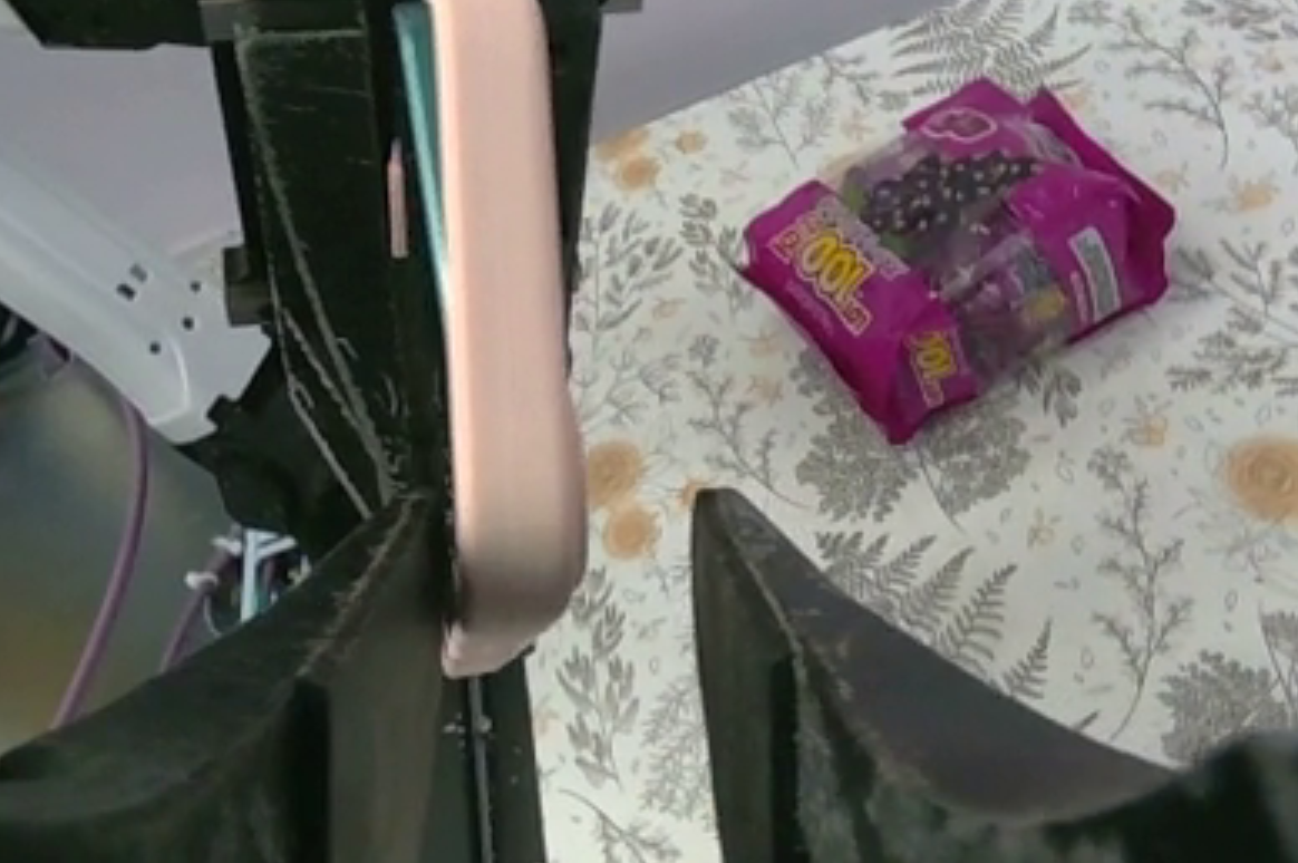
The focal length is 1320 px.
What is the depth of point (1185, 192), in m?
0.642
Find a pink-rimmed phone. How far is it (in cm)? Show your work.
Pixel: (520, 520)
Endpoints: (448, 326), (568, 323)
Size in pixels = sqrt((568 - 448)**2 + (326 - 323)**2) = 120 px
True size ~ 1.2 cm
Distance from the camera = focal length * true size / size in pixels = 1320 * 1.2 / 120 = 13.2 cm
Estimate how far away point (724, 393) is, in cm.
67.7
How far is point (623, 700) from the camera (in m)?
0.588
